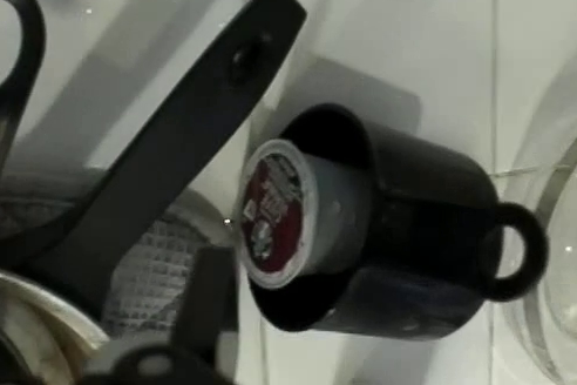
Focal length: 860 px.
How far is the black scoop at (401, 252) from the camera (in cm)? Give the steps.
Actual span ≈ 6.4 cm
Opposite edges: (382, 336), (427, 140)
Apparent span = sqrt((427 - 382)^2 + (336 - 140)^2) = 201 px
Distance = focal length * actual span / apparent span = 860 * 6.4 / 201 = 27.4 cm
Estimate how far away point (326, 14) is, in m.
0.317
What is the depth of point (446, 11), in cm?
34.1
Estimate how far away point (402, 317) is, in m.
0.269
